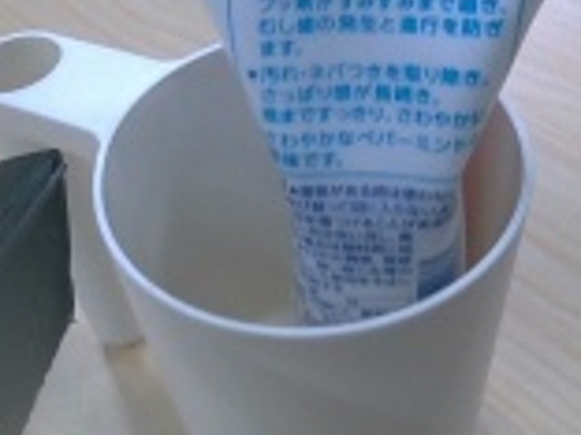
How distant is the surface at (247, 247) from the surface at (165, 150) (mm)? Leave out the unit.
47
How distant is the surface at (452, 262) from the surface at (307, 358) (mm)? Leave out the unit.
31
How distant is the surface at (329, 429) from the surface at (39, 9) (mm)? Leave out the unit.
282
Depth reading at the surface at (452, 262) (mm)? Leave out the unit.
135
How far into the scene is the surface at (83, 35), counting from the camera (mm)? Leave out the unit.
344
